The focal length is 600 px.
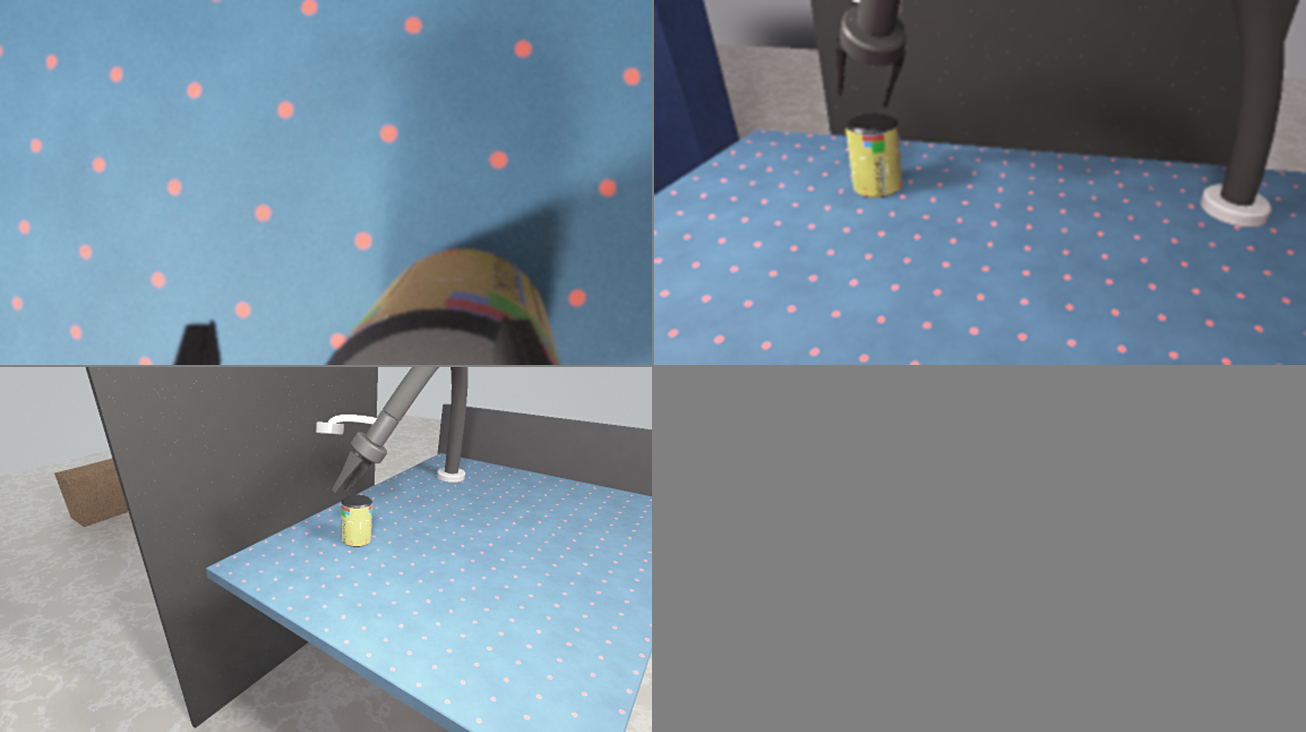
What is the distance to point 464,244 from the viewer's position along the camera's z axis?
0.814 feet

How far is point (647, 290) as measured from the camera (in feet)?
0.742

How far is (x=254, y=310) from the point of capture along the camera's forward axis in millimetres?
276

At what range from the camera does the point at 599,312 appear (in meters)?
0.232

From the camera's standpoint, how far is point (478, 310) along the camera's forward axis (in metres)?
0.148

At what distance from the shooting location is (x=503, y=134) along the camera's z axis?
0.792 ft

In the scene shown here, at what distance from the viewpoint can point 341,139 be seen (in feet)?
0.857

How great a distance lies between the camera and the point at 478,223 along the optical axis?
0.246 meters

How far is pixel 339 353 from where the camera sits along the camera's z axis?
153mm
